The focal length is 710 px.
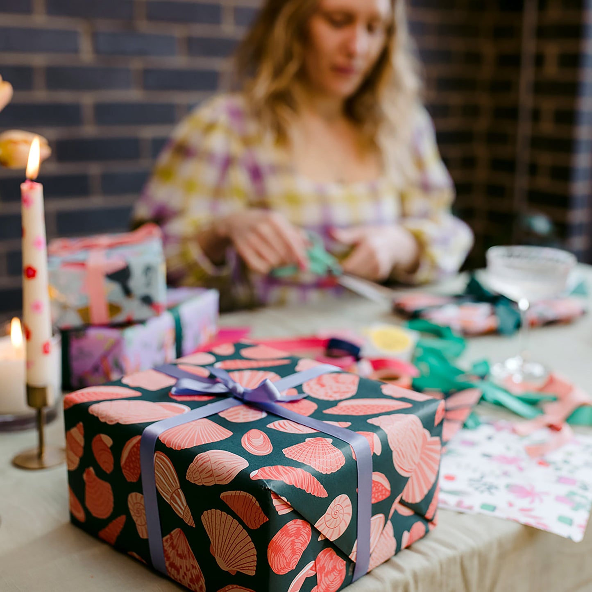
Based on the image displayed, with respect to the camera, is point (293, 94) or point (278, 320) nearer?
point (278, 320)

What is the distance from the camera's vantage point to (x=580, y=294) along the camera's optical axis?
4.51 feet

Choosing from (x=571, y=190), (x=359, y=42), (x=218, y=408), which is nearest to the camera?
(x=218, y=408)

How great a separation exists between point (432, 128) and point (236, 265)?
141 centimetres

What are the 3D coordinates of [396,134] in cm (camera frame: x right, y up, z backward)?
(25, 40, -178)

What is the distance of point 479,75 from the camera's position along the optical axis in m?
2.93

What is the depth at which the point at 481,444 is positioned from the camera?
82 centimetres

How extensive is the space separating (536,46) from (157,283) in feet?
7.55

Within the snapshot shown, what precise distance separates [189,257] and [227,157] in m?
0.30

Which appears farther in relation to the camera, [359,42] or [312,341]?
[359,42]

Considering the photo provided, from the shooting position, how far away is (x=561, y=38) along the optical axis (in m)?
2.62

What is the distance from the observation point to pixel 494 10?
287 cm

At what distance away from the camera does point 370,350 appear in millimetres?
1087

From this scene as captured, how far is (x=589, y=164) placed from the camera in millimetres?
2676

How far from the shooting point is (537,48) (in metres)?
2.72

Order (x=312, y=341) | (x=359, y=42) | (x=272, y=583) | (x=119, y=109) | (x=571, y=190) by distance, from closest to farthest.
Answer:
(x=272, y=583), (x=312, y=341), (x=359, y=42), (x=119, y=109), (x=571, y=190)

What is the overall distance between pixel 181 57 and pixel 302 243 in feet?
3.81

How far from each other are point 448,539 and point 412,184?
1.33m

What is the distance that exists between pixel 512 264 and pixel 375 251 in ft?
1.57

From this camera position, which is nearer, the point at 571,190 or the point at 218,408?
the point at 218,408

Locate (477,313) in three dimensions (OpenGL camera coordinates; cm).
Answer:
(31, -3, -124)

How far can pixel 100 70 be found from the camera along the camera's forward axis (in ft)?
7.01

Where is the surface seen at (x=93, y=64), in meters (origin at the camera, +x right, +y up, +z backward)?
(-0.60, 0.69, -2.12)
